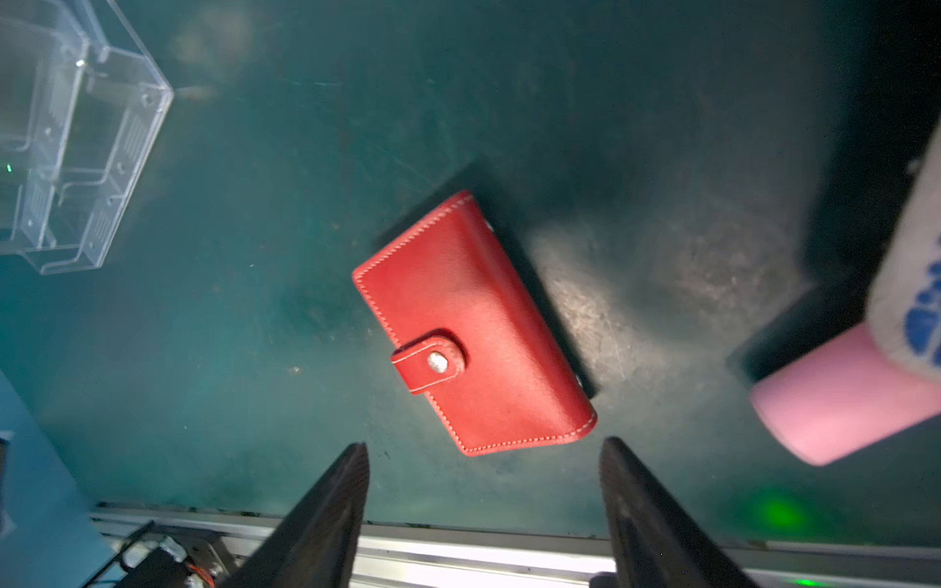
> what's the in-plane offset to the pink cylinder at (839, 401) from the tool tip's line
right: 107 mm, up: 16 mm
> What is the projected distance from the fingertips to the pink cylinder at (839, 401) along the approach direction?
9 mm
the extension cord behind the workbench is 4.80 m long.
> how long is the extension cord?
4.80 m
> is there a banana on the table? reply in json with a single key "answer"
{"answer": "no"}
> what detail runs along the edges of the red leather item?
it has a line of light-coloured stitching along its edges.
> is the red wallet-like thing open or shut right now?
shut
